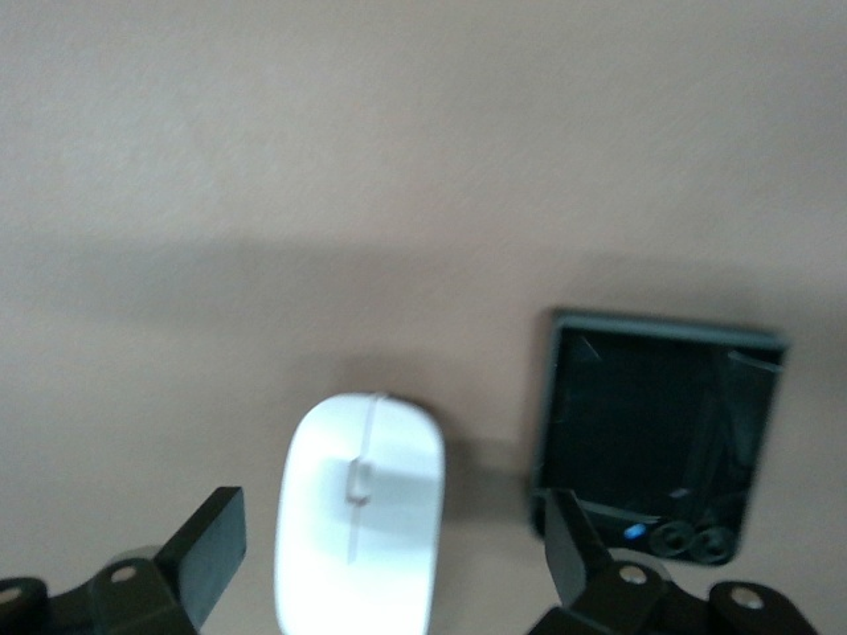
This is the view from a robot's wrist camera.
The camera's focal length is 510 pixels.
Knock the mouse into the phone: which way does the phone go on camera, left or right? right
When swapping the phone and the mouse, which object travels toward the right of the frame: the phone or the mouse? the mouse
